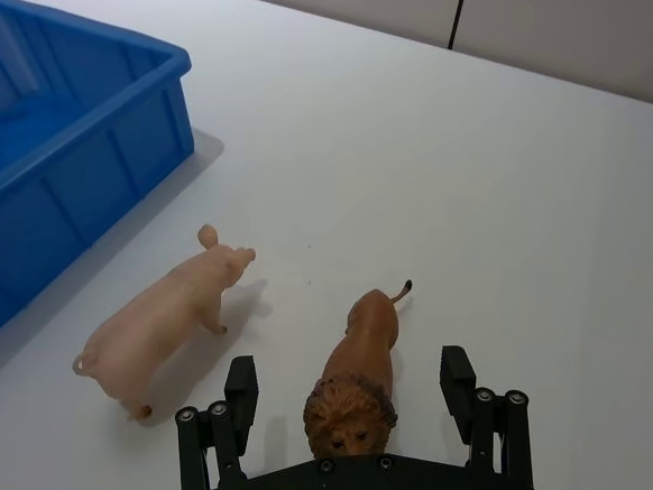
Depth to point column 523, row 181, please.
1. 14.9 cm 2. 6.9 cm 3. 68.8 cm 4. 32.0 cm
4
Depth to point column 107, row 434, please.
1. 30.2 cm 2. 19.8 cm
2
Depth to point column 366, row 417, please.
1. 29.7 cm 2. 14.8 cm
2
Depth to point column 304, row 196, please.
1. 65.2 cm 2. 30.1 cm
2
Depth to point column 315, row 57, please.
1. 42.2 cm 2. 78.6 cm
1
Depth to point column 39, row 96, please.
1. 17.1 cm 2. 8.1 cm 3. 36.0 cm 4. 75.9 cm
3
